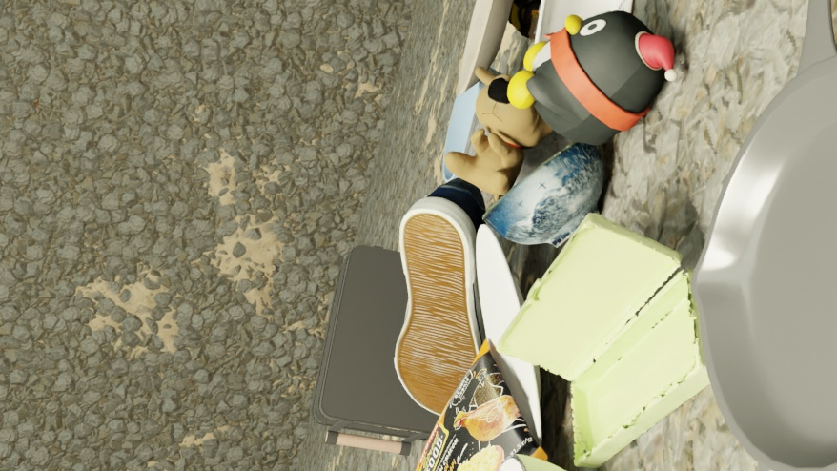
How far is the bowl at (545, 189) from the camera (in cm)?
73.8
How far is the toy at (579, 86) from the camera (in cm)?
67.7
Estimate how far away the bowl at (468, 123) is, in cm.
106.0
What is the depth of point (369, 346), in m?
1.034
